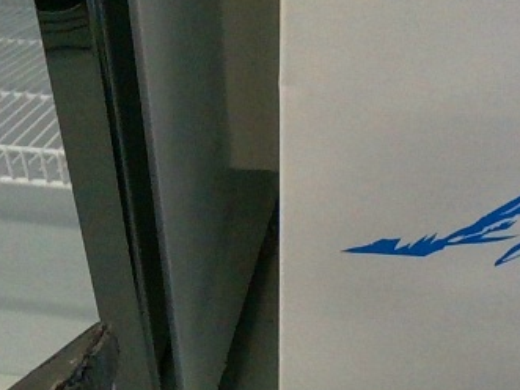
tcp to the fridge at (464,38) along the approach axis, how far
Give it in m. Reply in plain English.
Ignoring sideways offset, the fridge at (464,38) is ahead of the fingertips along the tool axis by 0.187 metres.
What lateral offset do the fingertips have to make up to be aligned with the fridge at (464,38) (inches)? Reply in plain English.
Relative to the jaws, the side-to-side position of the fridge at (464,38) is 2.3 inches right.
